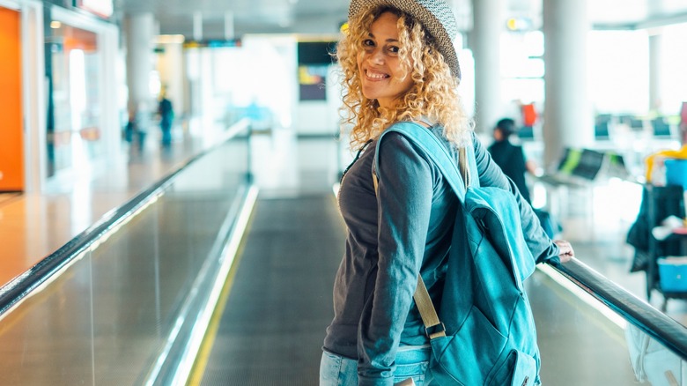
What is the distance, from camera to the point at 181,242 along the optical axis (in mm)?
6492

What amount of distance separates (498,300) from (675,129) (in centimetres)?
2424

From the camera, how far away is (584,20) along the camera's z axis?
514 inches

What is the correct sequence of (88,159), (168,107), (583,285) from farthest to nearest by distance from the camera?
1. (168,107)
2. (88,159)
3. (583,285)

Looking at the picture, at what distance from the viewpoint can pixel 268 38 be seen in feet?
110

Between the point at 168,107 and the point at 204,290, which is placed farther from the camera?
the point at 168,107

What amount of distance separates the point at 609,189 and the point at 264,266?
26.6ft

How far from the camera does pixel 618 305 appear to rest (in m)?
1.97

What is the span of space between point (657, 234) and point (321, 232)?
4698 mm

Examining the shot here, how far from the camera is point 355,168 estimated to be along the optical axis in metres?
1.74

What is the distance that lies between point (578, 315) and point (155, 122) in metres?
28.3

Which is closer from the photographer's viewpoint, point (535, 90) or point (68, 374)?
point (68, 374)

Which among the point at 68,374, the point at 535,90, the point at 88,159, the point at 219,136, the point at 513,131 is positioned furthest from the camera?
the point at 535,90

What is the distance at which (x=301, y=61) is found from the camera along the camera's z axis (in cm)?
2969

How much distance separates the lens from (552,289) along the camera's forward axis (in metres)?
3.61

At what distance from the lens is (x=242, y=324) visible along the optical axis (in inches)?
265

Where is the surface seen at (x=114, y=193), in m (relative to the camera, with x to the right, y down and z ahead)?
(-3.03, 0.01, 11.07)

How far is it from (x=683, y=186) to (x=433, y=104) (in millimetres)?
5754

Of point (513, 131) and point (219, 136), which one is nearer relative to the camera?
point (513, 131)

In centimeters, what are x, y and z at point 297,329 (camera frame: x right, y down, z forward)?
(-36, 107, 658)

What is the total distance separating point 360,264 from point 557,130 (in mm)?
12079

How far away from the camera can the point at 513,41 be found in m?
33.9

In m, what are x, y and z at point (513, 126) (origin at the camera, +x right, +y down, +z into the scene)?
(1.44, -0.57, 7.11)
